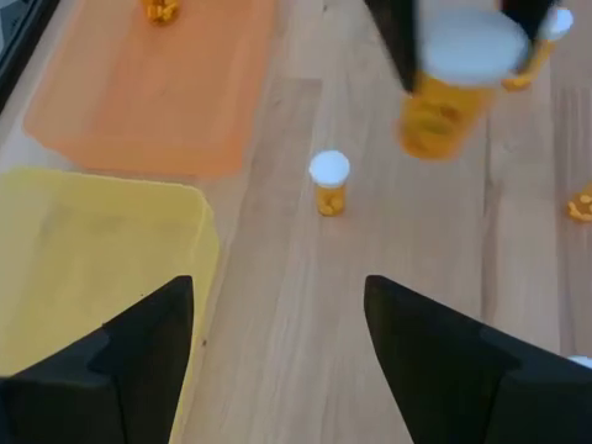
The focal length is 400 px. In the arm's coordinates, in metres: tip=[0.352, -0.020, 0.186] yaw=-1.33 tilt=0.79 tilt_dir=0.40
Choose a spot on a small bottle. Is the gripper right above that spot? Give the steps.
Small bottle: pixel (331, 167)
Where the gripper would land: (304, 365)
Offset right in the image: about 0.028 m
Offset up in the image: about 0.121 m
Image right, in the arm's axes = (cos(yaw), sin(yaw)) = (cos(-1.33), sin(-1.33)) = (0.238, -0.971)
Image up, in the arm's axes = (-sin(yaw), cos(yaw)) = (0.971, 0.238)
Move = offset right * image right + offset up * image up = 0.028 * (0.238, -0.971) + 0.121 * (0.971, 0.238) = (0.124, 0.002) m
Target = tip + move = (0.352, -0.020) + (0.124, 0.002) = (0.476, -0.018) m
Distance to move = sqrt(0.124^2 + 0.002^2) = 0.124 m
Lined up (within 0.02 m)? 0.124 >= 0.02, so no
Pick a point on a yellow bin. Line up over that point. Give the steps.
Yellow bin: pixel (84, 238)
Where the gripper would land: (304, 365)
Offset right in the image: about -0.188 m
Offset up in the image: about 0.112 m
Image right, in the arm's axes = (cos(yaw), sin(yaw)) = (cos(-1.33), sin(-1.33)) = (0.238, -0.971)
Image up, in the arm's axes = (-sin(yaw), cos(yaw)) = (0.971, 0.238)
Move = offset right * image right + offset up * image up = -0.188 * (0.238, -0.971) + 0.112 * (0.971, 0.238) = (0.064, 0.209) m
Target = tip + move = (0.352, -0.020) + (0.064, 0.209) = (0.416, 0.189) m
Distance to move = sqrt(0.064^2 + 0.209^2) = 0.219 m
Lined up to begin with (within 0.02 m)? 0.219 >= 0.02, so no
